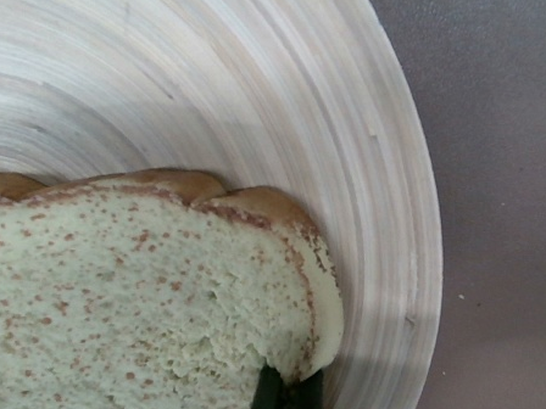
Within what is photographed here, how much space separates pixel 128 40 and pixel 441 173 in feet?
0.361

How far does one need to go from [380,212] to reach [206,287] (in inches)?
2.17

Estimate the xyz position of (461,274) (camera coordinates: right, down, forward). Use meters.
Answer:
(0.073, 0.027, 0.175)

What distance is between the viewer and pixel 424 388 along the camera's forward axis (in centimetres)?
19.2

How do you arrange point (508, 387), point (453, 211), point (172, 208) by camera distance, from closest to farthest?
point (172, 208) → point (453, 211) → point (508, 387)

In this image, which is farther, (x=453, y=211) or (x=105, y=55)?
(x=453, y=211)

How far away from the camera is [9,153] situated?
0.535 feet

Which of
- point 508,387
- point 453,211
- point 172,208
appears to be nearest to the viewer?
point 172,208

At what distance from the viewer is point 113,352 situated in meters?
0.152

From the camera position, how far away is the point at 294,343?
13.7cm

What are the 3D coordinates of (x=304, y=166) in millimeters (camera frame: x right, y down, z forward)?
(9, -11, 139)

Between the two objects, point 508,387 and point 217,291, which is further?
point 508,387

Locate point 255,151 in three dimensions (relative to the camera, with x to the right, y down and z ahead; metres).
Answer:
(-0.005, -0.016, 0.143)

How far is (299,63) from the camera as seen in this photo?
0.131m

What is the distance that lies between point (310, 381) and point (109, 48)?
0.385 feet

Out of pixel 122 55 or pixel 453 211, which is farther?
pixel 453 211

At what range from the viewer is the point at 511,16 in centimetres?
14.6

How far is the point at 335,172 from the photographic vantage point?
137mm

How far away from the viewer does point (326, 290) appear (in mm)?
134

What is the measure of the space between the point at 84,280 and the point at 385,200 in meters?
0.092

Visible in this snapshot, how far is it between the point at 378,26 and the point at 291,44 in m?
0.024

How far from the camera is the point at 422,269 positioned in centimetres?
13.9

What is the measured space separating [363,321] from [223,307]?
0.044 m
